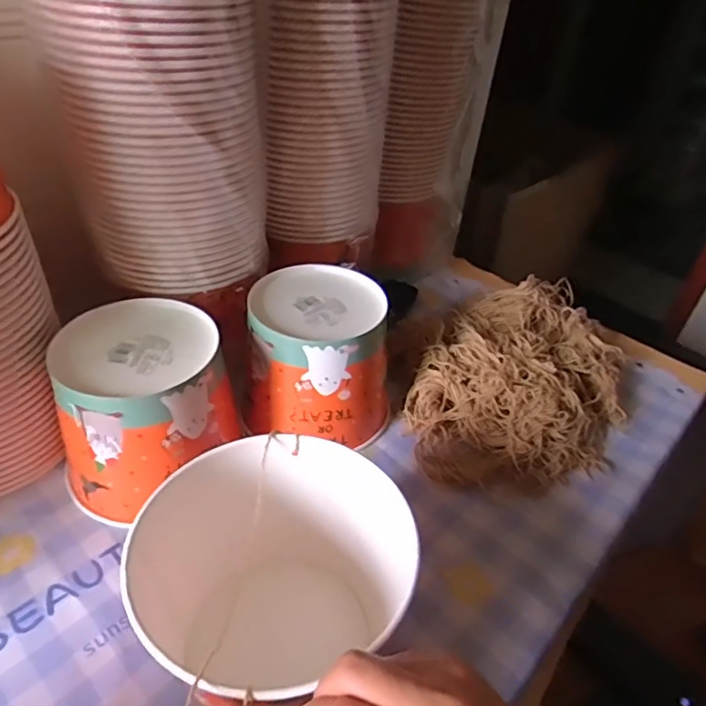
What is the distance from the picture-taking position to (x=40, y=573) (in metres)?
0.43

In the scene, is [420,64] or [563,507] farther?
[420,64]

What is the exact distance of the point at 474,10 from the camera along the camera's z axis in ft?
1.94

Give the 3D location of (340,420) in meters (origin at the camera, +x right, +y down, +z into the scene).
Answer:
(-0.012, 0.065, 0.519)

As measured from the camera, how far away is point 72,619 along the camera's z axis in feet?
1.32

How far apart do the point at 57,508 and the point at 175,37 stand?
39.3cm

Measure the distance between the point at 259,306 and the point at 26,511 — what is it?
0.27m

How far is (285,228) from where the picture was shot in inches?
23.50

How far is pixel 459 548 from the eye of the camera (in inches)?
18.67

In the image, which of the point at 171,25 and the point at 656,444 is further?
the point at 656,444

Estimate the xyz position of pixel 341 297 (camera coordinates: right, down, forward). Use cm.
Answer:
(-1.1, -5.5, 54.1)

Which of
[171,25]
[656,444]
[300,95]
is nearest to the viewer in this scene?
[171,25]

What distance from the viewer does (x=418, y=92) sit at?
0.66 meters

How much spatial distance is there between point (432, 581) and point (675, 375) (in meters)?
0.47

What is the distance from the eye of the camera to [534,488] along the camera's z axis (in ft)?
1.72

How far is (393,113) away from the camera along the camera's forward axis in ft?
2.24

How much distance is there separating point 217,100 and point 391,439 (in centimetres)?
35.3

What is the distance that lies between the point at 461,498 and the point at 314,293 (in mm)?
244

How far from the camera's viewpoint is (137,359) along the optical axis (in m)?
0.45

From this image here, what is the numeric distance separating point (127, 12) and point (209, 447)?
0.33 m

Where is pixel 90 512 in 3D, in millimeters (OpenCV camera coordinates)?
(-226, 137, 468)

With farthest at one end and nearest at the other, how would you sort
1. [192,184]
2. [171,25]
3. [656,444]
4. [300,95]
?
[656,444]
[300,95]
[192,184]
[171,25]

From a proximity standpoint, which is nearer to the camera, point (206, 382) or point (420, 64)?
point (206, 382)
